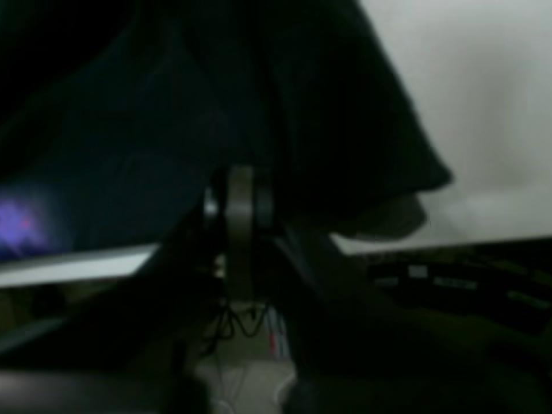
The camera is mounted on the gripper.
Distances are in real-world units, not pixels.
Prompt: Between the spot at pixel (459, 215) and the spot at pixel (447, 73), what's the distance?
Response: 4.5cm

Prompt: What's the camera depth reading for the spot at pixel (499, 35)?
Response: 9.6cm

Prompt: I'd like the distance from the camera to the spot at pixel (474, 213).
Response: 10.6cm

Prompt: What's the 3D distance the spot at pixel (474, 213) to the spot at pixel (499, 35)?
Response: 5.2cm

